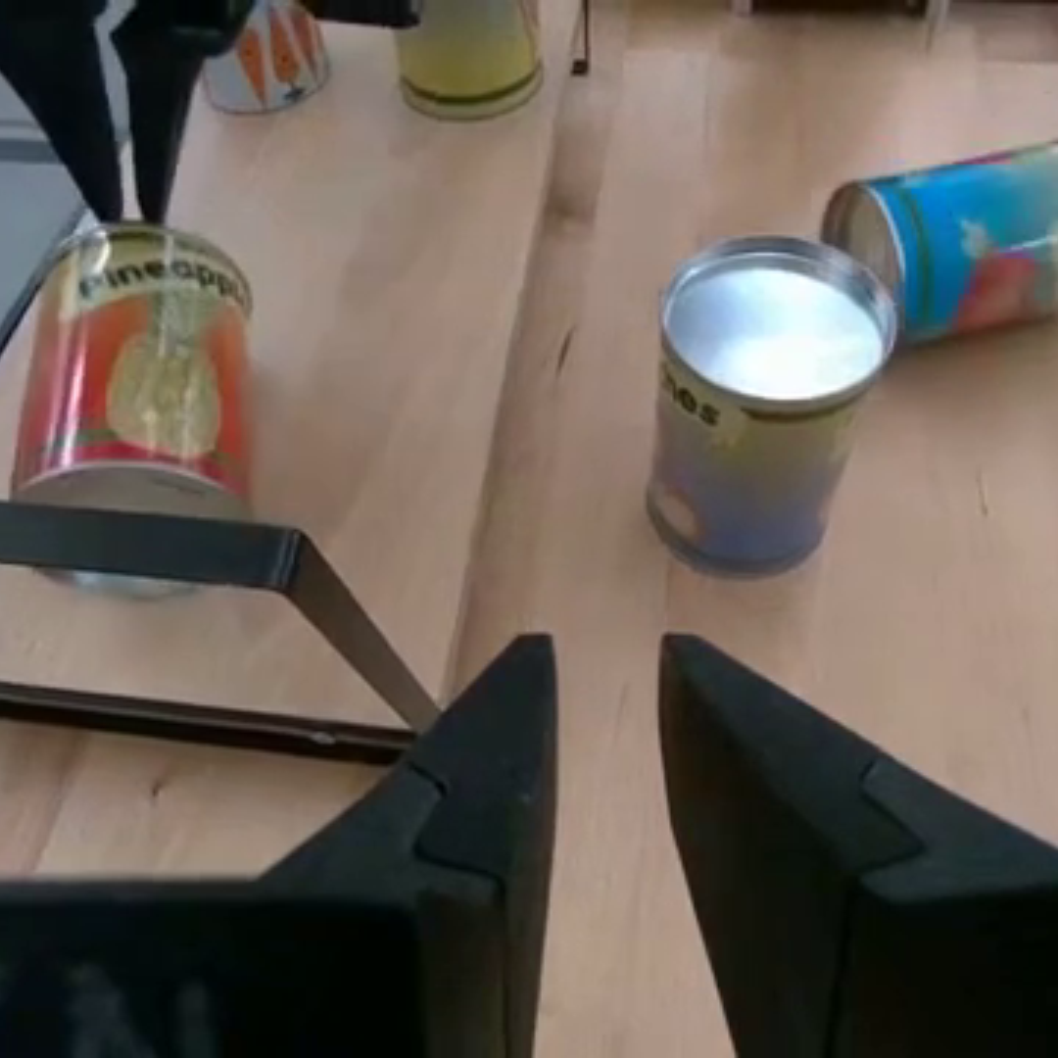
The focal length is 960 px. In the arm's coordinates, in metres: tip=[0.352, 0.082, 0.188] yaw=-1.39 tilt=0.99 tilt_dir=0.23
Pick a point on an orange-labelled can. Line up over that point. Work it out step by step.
Orange-labelled can: pixel (133, 412)
Going straight down, the gripper lands at: (618, 1008)
Offset right in the image ≈ -0.128 m
Offset up in the image ≈ 0.134 m
Image right, in the arm's axes = (cos(yaw), sin(yaw)) = (cos(-1.39), sin(-1.39)) = (0.180, -0.984)
Image up, in the arm's axes = (-sin(yaw), cos(yaw)) = (0.984, 0.180)
Move = offset right * image right + offset up * image up = -0.128 * (0.180, -0.984) + 0.134 * (0.984, 0.180) = (0.109, 0.150) m
New position = tip + move = (0.352, 0.082) + (0.109, 0.150) = (0.461, 0.232) m
Distance to move = sqrt(0.109^2 + 0.150^2) = 0.185 m
Already lined up (within 0.02 m)? 0.185 >= 0.02, so no
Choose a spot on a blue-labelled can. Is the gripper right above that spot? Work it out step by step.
Blue-labelled can: pixel (774, 307)
Going straight down, the gripper lands at: (618, 1008)
Offset right in the image ≈ 0.056 m
Offset up in the image ≈ 0.171 m
Image right, in the arm's axes = (cos(yaw), sin(yaw)) = (cos(-1.39), sin(-1.39)) = (0.180, -0.984)
Image up, in the arm's axes = (-sin(yaw), cos(yaw)) = (0.984, 0.180)
Move = offset right * image right + offset up * image up = 0.056 * (0.180, -0.984) + 0.171 * (0.984, 0.180) = (0.178, -0.024) m
New position = tip + move = (0.352, 0.082) + (0.178, -0.024) = (0.530, 0.058) m
Distance to move = sqrt(0.178^2 + (-0.024)^2) = 0.180 m
Lined up (within 0.02 m)? 0.180 >= 0.02, so no
